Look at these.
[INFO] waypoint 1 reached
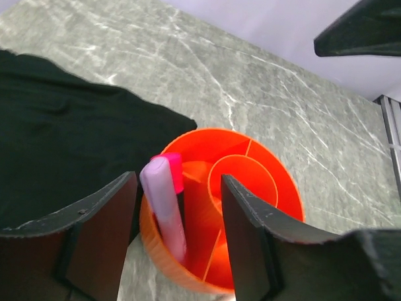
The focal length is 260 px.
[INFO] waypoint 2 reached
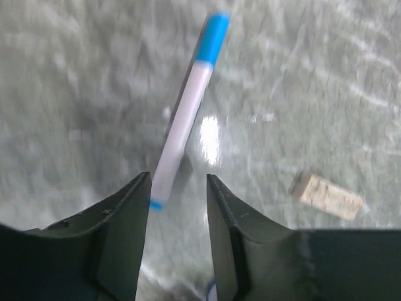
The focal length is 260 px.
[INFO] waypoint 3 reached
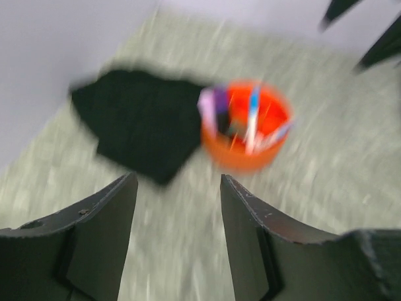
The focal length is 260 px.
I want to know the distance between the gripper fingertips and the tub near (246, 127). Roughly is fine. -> Approximately 0.28 m.
